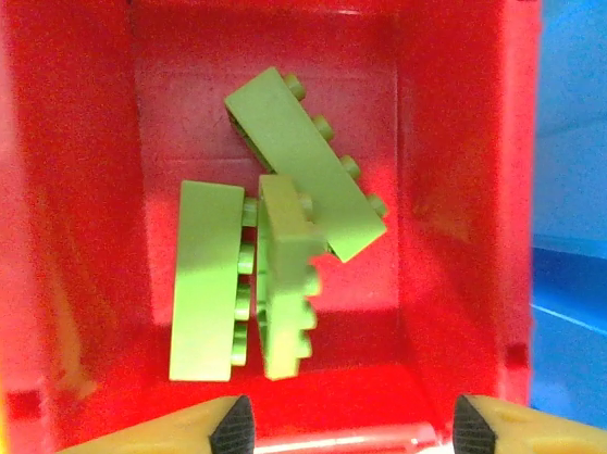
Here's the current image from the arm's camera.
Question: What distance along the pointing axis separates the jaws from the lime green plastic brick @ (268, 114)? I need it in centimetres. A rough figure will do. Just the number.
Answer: 7

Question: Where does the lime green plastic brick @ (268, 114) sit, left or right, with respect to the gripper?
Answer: left

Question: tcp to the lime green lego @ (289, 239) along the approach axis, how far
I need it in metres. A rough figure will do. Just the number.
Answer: 0.02

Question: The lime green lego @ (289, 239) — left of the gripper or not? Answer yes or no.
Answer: yes

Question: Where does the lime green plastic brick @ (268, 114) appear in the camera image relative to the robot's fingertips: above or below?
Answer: above

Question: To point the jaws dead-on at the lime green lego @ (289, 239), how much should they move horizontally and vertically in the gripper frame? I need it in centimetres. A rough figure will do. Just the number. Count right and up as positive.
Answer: (-1, 3)

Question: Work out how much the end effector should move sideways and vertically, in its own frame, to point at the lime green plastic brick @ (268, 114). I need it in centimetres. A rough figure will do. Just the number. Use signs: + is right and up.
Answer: (-3, 6)

